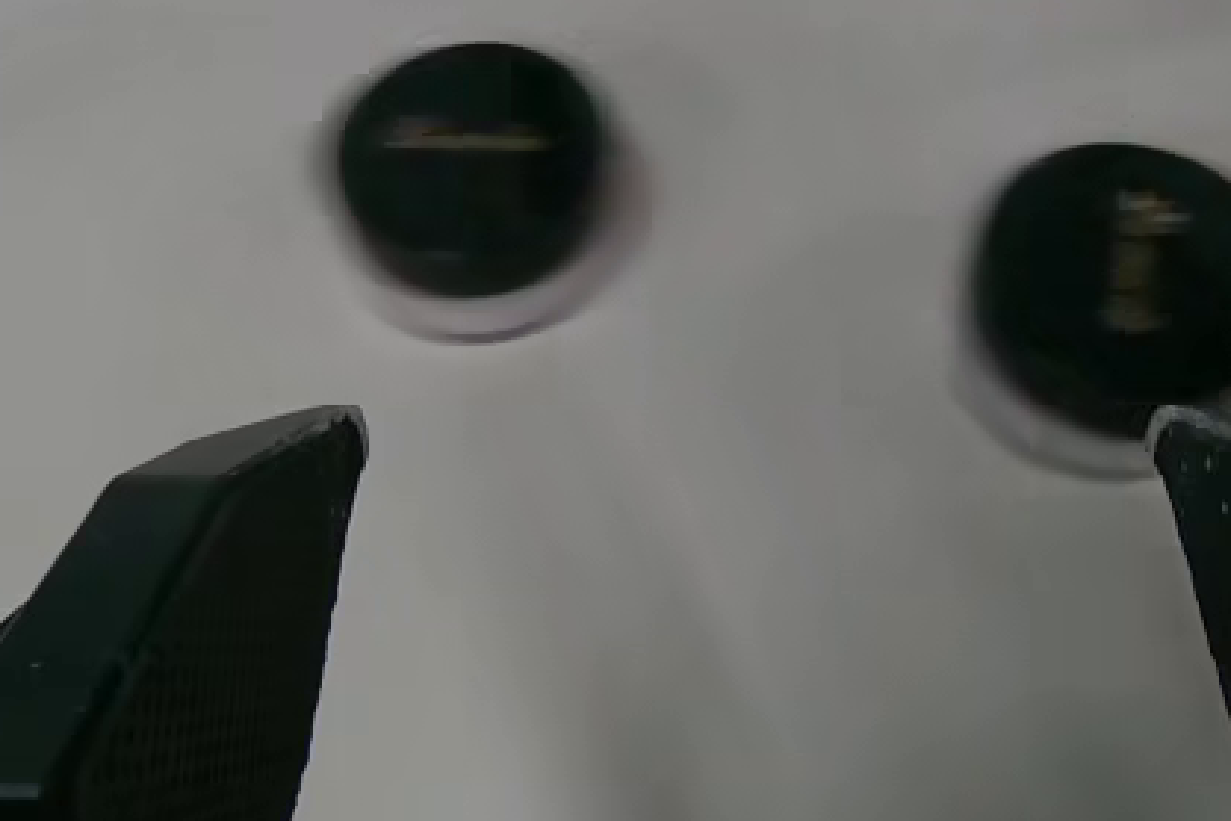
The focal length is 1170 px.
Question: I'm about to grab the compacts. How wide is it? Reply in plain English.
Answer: About 50 mm.

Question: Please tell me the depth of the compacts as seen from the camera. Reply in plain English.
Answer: Depth: 212 mm.

